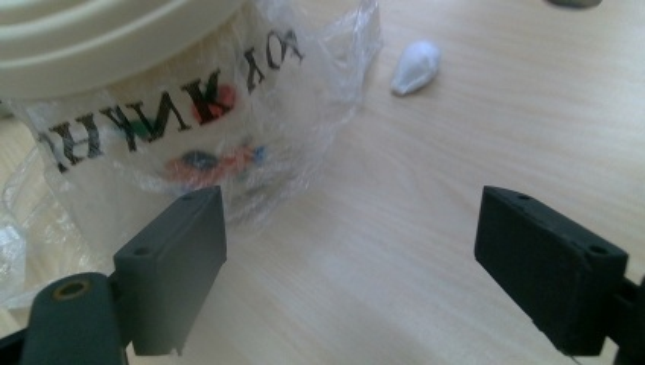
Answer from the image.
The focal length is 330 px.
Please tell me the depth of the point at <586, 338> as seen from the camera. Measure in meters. 0.067 meters
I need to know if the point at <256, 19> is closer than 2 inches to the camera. no
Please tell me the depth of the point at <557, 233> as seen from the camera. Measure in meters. 0.071 meters
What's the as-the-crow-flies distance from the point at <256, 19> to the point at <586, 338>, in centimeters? 14.9 centimeters
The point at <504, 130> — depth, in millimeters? 233 millimeters
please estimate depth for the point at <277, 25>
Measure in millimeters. 152 millimeters
